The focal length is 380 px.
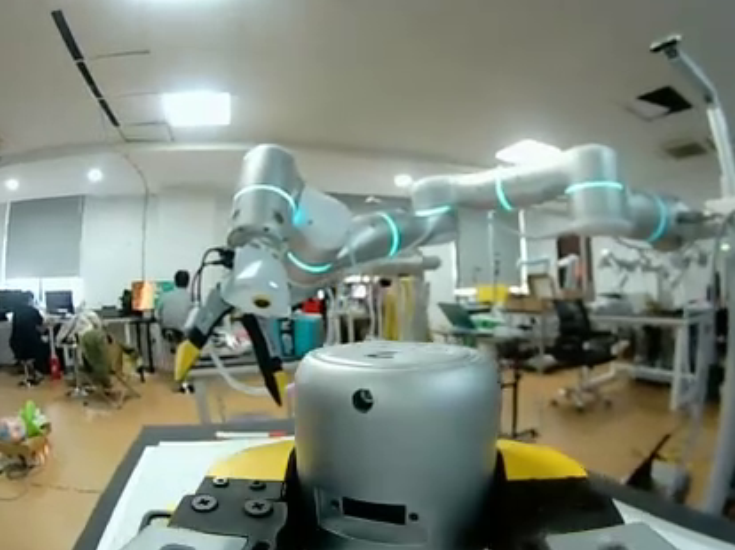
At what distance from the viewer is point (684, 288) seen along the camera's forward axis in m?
2.580

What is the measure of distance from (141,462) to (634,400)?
11.022 feet

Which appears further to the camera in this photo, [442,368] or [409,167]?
[409,167]

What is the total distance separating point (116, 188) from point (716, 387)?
7.176 metres

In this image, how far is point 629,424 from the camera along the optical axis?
2.013 m

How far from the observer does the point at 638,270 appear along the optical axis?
295.0 centimetres

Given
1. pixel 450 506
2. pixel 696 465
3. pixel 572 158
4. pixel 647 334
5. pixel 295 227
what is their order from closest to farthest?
pixel 450 506
pixel 295 227
pixel 572 158
pixel 696 465
pixel 647 334

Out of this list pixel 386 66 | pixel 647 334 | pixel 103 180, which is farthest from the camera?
pixel 103 180

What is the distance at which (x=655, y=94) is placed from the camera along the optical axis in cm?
218.8

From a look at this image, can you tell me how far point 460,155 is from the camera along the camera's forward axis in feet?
13.960

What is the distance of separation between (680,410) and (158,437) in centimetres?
319.8

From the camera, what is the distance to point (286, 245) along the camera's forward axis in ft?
1.802

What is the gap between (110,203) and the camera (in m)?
4.304

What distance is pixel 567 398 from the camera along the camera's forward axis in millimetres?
2759

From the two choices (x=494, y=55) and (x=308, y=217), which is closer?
(x=308, y=217)

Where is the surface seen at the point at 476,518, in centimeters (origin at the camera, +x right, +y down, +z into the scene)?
(2.5, 5.8, 7.3)

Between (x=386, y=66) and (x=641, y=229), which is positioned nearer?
(x=641, y=229)

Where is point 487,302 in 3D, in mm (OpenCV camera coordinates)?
(1637, 377, 4970)

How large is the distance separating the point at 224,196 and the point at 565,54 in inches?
175.74

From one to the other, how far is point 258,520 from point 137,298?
200.93 inches

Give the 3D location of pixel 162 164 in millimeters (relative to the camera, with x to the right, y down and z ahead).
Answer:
(-2404, -1283, 3781)

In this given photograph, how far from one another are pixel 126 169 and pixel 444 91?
3647mm

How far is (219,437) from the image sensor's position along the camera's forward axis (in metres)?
0.623
